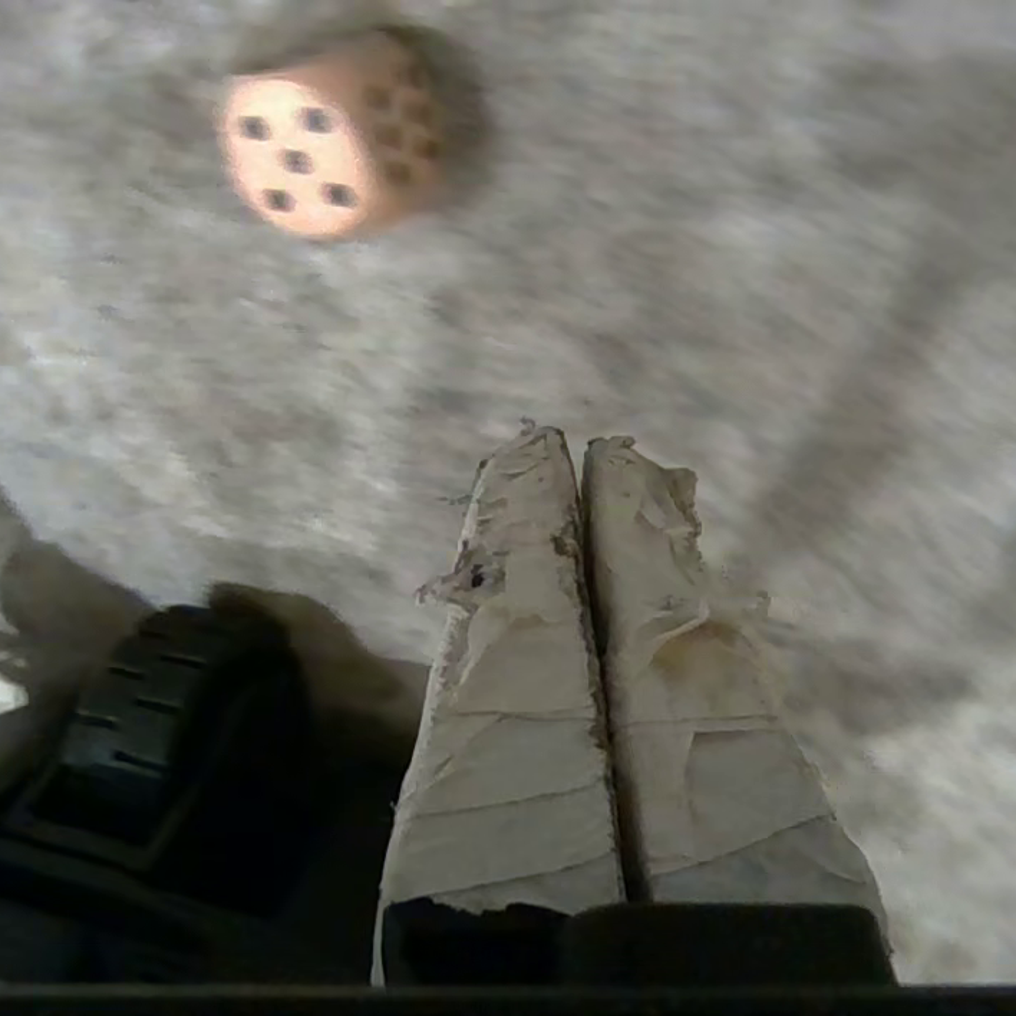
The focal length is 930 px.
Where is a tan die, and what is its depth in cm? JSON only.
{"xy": [320, 135], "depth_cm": 26.6}
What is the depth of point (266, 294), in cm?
37.2
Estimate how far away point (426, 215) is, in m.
0.327
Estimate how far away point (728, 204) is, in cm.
29.0
